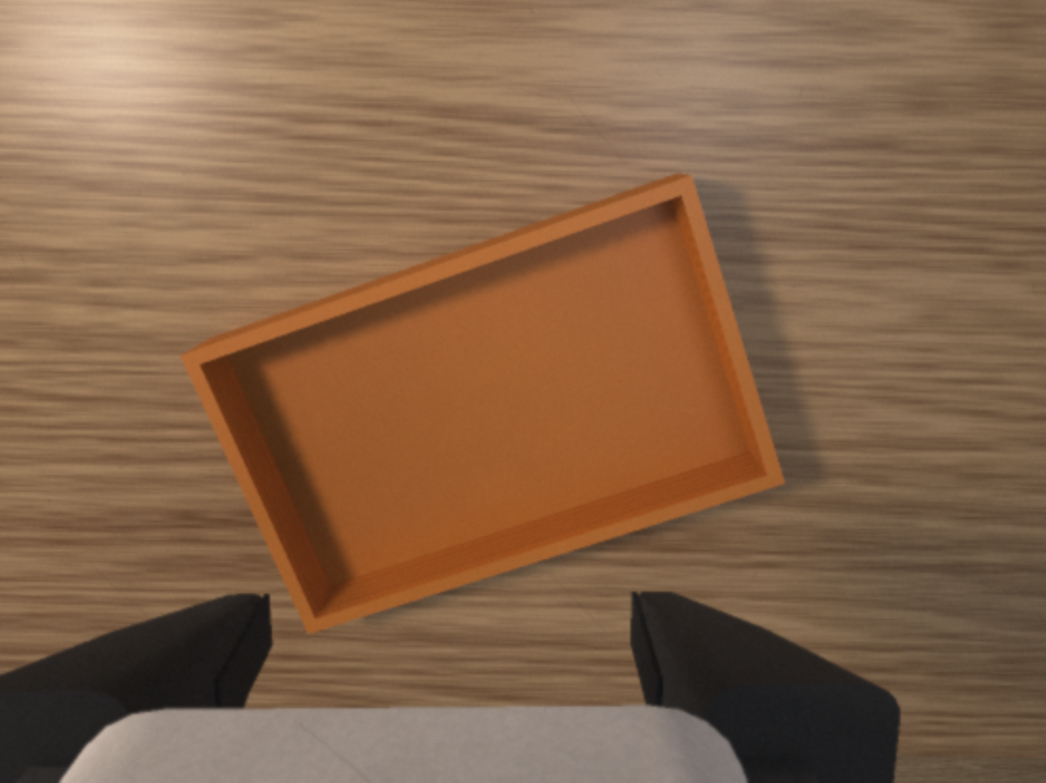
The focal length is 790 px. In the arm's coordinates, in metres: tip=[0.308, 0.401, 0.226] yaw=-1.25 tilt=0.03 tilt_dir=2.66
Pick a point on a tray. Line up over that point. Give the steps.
Tray: pixel (491, 406)
Spot straight below the gripper: (493, 360)
Offset right in the image ≈ -0.002 m
Offset up in the image ≈ -0.018 m
Image right, in the arm's axes = (cos(yaw), sin(yaw)) = (cos(-1.25), sin(-1.25)) = (0.315, -0.949)
Image up, in the arm's axes = (-sin(yaw), cos(yaw)) = (0.949, 0.315)
Move = offset right × image right + offset up × image up = -0.002 × (0.315, -0.949) + (-0.018) × (0.949, 0.315) = (-0.018, -0.004) m
New position = tip + move = (0.308, 0.401) + (-0.018, -0.004) = (0.290, 0.397) m
Length of the move = √((-0.018)² + (-0.004)²) = 0.018 m
Lined up to begin with (within 0.02 m)? 0.018 < 0.02, so yes
